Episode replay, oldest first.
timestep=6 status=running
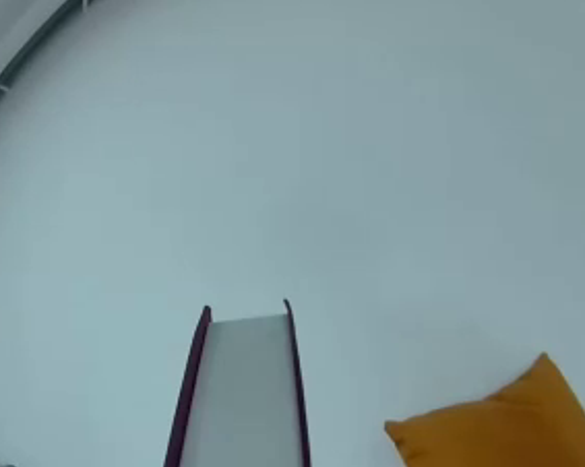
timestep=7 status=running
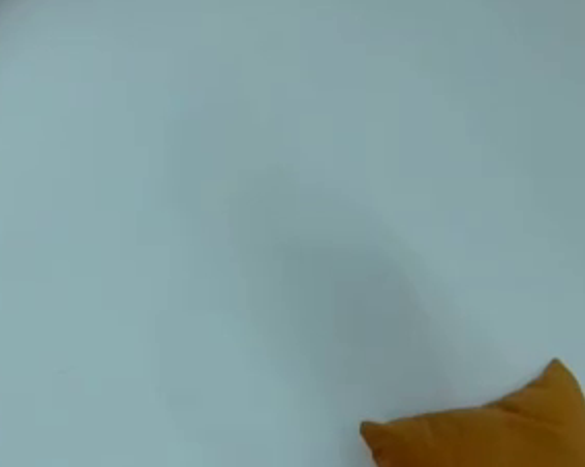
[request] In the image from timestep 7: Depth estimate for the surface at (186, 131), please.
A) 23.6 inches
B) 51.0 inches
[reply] A
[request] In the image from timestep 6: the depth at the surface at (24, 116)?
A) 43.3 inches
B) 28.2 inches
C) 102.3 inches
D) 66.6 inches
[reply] A
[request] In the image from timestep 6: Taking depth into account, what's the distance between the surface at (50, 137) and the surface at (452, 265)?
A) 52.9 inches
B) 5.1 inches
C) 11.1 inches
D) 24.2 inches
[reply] A
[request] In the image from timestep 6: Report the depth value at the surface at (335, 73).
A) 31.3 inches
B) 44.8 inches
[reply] A
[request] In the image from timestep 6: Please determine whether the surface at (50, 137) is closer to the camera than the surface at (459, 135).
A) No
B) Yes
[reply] A
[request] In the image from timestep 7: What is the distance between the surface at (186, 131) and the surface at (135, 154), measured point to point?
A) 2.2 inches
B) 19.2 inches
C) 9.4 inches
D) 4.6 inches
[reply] D
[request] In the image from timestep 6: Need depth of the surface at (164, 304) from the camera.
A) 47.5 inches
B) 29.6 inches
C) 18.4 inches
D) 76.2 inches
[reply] B
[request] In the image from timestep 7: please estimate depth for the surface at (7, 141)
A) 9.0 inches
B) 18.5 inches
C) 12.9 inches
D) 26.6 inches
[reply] D
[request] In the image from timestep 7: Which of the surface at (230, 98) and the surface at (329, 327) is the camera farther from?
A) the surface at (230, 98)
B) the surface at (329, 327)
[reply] A
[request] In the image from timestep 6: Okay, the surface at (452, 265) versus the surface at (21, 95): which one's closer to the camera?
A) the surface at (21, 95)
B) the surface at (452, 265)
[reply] B
